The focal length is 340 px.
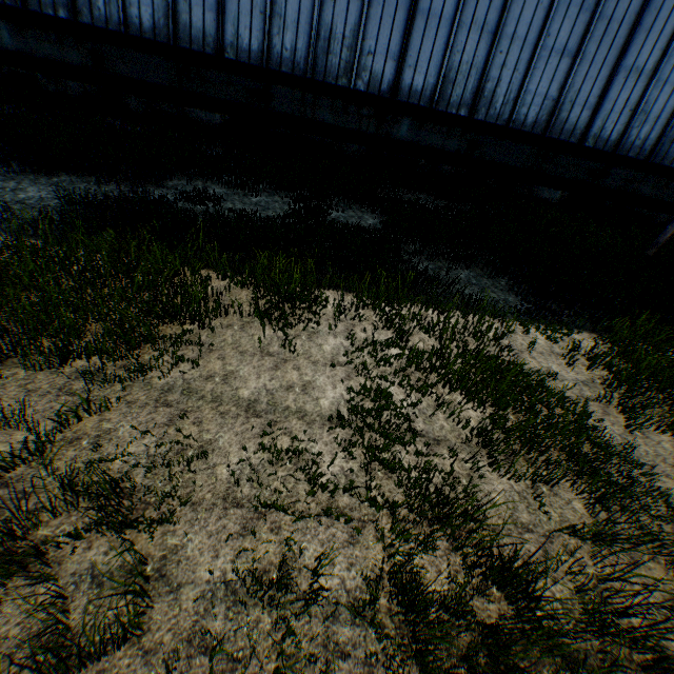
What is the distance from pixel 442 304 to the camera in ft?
20.5

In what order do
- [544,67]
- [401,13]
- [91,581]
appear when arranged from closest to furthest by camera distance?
[91,581], [401,13], [544,67]

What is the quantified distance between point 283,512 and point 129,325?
3.00 metres

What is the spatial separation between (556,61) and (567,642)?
50.8ft

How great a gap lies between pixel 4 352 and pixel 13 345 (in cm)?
16

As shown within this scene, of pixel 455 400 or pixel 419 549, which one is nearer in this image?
pixel 419 549

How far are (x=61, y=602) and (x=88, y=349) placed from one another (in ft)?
8.28

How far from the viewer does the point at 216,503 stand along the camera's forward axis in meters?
3.15

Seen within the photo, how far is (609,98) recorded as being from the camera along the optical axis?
11.8 m

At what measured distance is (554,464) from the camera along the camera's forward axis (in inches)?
165

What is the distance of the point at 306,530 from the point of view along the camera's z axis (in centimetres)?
313

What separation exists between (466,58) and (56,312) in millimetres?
13692

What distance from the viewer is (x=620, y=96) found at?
11797mm

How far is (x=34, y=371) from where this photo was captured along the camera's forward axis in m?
3.77

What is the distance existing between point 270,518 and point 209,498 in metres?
0.61

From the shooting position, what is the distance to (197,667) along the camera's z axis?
92.7 inches

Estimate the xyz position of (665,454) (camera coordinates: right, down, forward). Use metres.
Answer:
(4.61, 1.65, 4.74)

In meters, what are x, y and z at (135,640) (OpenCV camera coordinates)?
(-1.43, 2.16, 2.39)

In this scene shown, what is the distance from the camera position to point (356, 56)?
10.9 m

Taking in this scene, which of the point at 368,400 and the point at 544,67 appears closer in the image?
the point at 368,400

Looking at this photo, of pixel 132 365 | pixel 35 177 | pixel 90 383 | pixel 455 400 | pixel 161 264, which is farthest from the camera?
pixel 35 177

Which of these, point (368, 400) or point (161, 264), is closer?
point (368, 400)

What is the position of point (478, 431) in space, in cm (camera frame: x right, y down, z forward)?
(177, 118, 422)
